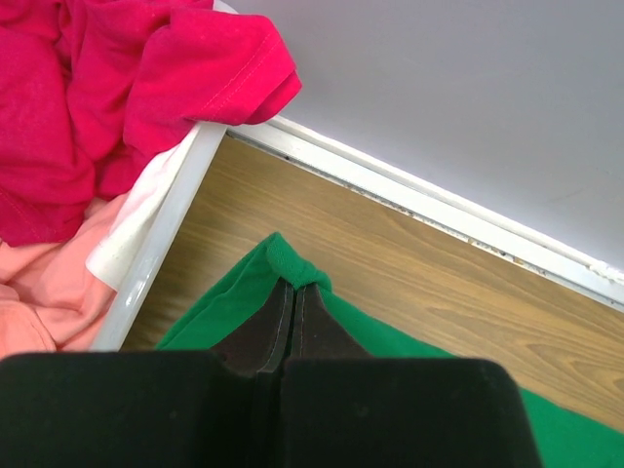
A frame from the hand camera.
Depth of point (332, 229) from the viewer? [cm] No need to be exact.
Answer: It's 33 cm away.
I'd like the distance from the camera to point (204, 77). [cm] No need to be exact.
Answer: That's 21 cm.
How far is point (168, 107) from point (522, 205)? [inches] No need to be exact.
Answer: Approximately 12 in.
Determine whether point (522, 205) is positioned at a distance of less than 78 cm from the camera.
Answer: Yep
